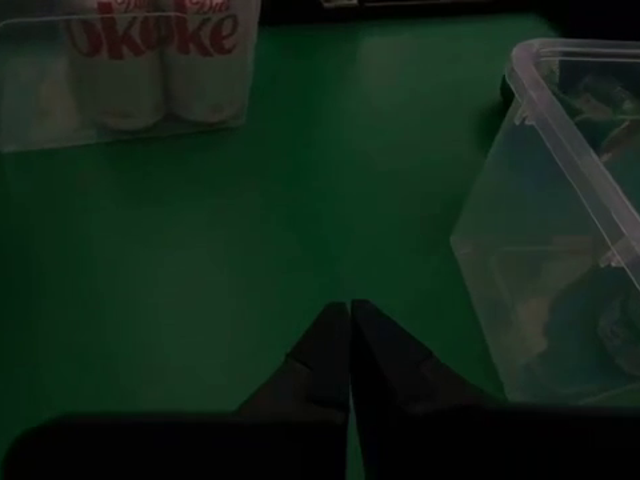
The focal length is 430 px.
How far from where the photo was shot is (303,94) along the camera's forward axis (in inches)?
17.24

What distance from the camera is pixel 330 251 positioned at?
1.064ft

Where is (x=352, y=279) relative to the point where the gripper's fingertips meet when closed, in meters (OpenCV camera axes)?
(0.019, 0.009, 0.202)

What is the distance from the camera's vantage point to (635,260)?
0.16 meters

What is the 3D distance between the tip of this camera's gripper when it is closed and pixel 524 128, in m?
0.18

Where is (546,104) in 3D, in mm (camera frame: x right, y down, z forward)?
(104, -62, 207)

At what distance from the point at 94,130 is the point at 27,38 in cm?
8.5

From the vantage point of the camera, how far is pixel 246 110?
39.0 centimetres

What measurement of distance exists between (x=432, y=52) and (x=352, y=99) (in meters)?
0.15

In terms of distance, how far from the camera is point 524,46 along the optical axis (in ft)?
0.79

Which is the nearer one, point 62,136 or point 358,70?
point 62,136

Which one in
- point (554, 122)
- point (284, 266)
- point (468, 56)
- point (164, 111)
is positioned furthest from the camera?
point (468, 56)

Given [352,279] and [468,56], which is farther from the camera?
[468,56]

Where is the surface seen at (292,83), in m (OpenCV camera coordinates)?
(-0.029, -0.161, 0.447)

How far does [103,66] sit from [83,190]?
94 millimetres

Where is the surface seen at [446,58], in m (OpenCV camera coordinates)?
(0.145, -0.211, 0.515)

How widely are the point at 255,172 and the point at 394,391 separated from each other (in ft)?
1.04

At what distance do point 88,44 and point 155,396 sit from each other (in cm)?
23.7

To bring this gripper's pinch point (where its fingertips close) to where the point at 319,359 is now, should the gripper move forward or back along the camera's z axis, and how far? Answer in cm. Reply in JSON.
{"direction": "back", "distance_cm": 3.7}

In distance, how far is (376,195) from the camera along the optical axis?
1.199ft

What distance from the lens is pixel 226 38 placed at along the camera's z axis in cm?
31.7

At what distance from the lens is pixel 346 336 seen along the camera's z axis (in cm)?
8.3

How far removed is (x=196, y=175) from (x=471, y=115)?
0.925 ft

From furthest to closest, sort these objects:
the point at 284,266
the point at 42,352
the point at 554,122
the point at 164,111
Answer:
the point at 164,111, the point at 284,266, the point at 42,352, the point at 554,122

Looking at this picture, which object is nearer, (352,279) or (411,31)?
(352,279)

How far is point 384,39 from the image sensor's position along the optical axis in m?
0.52

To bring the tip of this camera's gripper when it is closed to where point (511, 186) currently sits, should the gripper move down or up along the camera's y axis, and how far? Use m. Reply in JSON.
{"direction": "up", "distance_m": 0.050}
